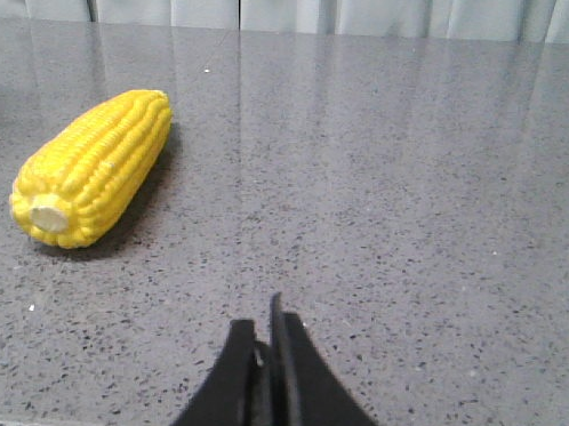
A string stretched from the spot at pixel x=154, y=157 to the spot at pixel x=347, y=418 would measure 0.276 m.
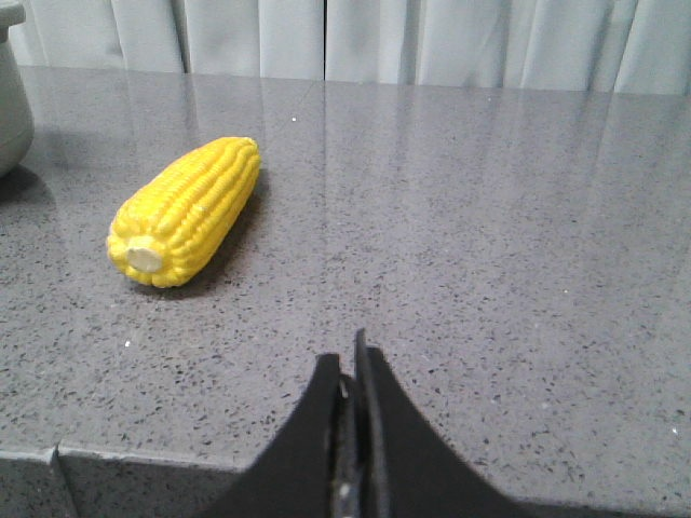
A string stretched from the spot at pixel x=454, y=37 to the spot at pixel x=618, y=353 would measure 0.563 m.
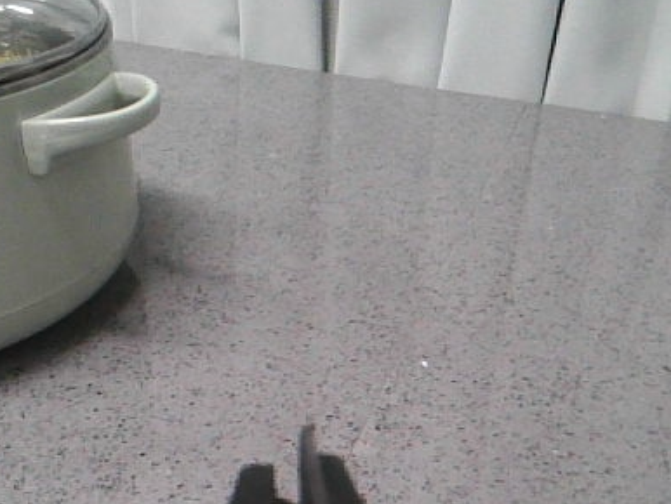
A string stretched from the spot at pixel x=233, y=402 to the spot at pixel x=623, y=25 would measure 0.498 m.
